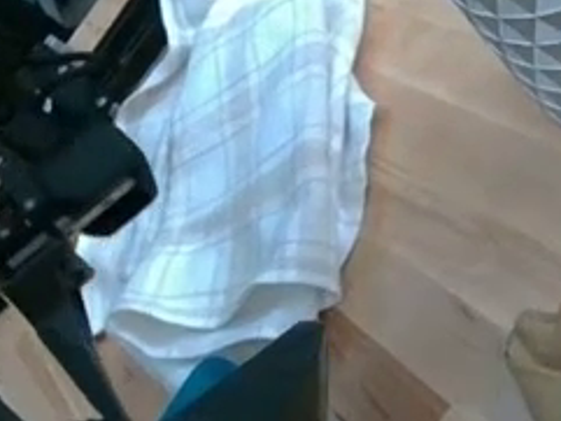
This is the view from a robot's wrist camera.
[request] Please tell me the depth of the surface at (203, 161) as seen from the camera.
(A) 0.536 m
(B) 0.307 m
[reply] (A) 0.536 m
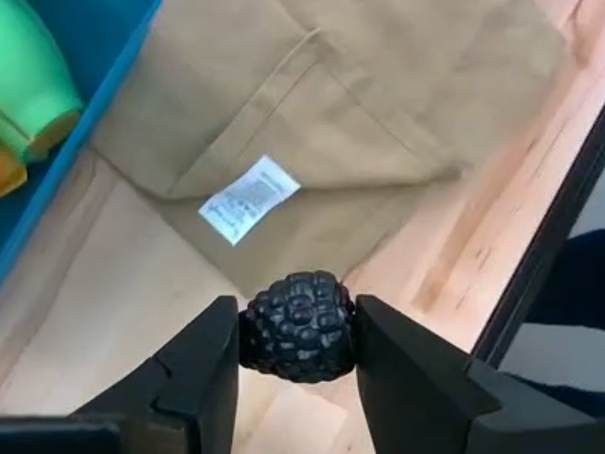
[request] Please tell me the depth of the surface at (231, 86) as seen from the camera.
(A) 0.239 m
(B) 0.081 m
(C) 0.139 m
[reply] (A) 0.239 m
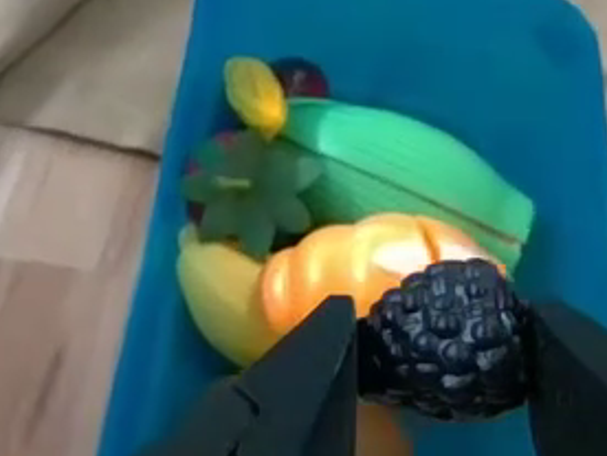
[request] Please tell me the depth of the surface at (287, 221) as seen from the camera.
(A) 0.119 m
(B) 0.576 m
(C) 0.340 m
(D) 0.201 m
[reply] (D) 0.201 m
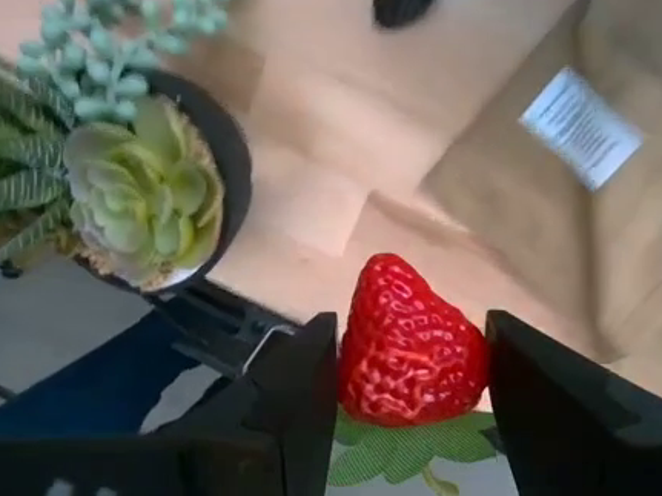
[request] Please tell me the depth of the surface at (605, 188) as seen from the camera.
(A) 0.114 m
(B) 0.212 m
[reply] (B) 0.212 m
